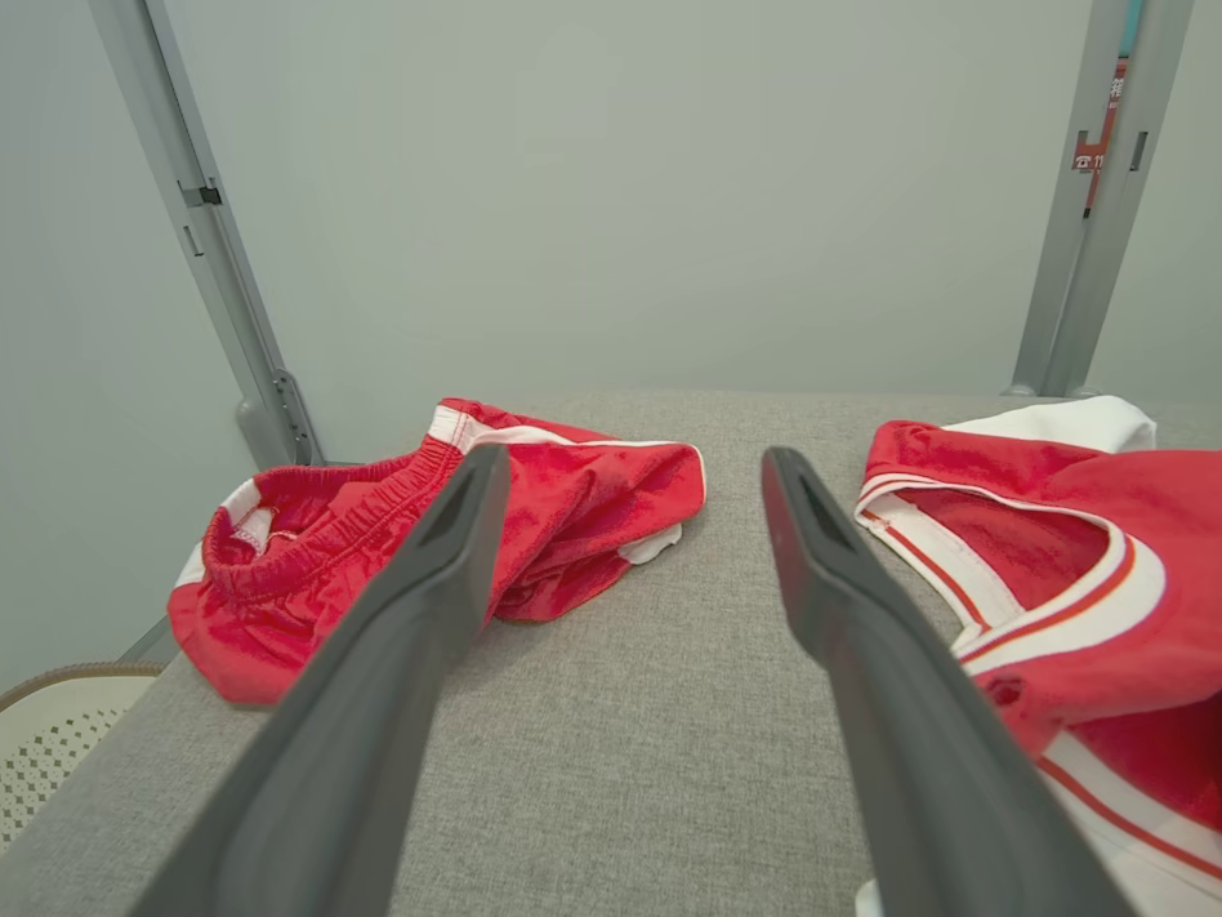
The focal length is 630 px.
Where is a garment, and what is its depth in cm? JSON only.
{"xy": [306, 573], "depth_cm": 27.5}
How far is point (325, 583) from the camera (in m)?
0.28
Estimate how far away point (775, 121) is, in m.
0.62
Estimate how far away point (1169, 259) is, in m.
0.60
